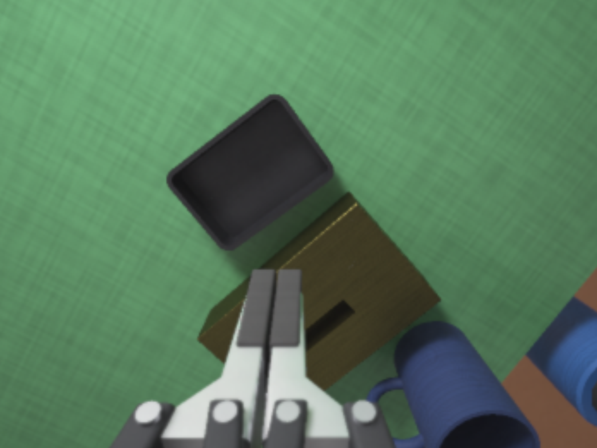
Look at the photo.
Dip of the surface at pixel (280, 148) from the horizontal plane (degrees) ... 0
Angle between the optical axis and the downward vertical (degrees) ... 16
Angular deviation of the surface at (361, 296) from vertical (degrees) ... 90
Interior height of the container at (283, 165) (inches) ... 1
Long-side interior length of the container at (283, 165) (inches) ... 4
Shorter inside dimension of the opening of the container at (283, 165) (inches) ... 3
